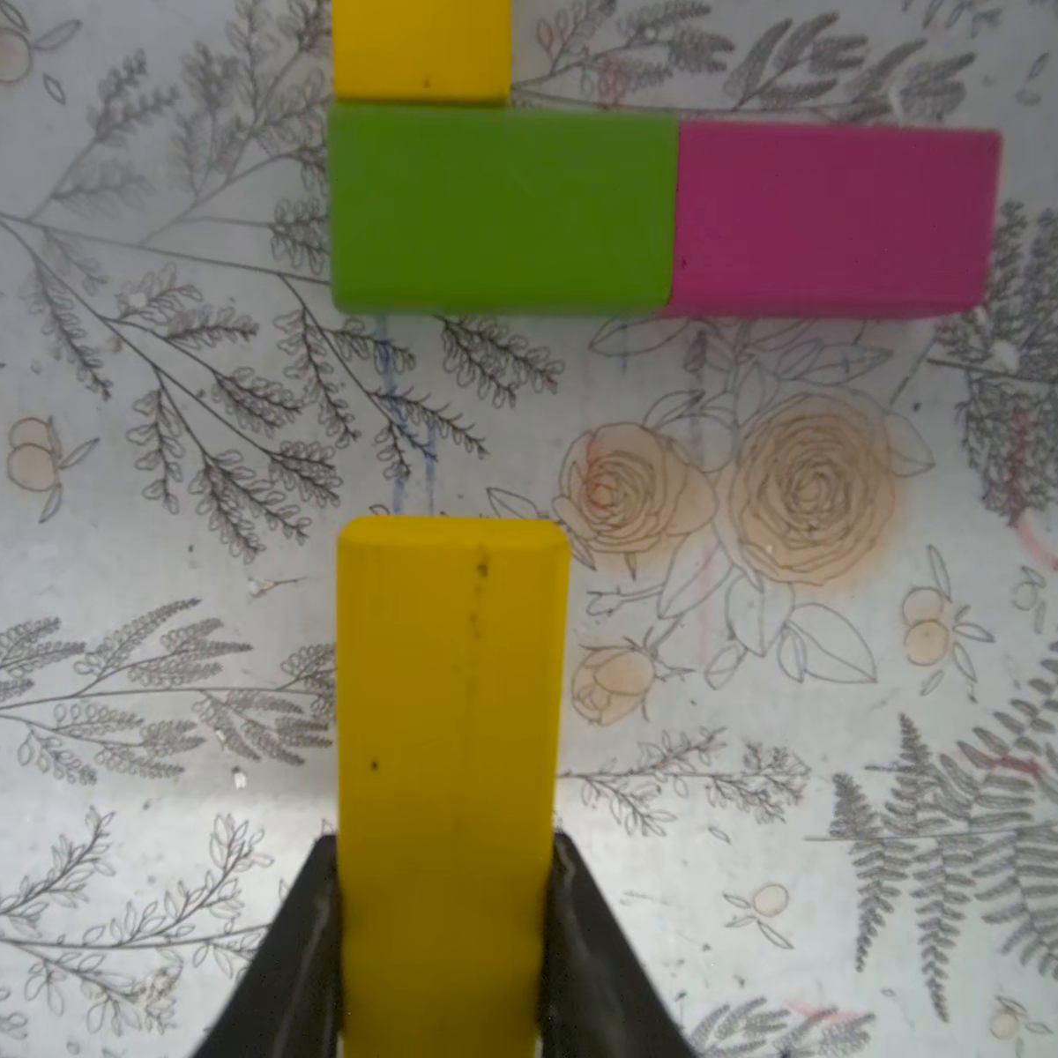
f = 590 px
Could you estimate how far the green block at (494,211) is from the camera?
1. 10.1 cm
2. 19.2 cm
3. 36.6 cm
1
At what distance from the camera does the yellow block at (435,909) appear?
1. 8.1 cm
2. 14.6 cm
1
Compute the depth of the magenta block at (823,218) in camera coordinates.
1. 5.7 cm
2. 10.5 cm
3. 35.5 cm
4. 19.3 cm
2
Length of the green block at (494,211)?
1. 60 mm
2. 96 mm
1
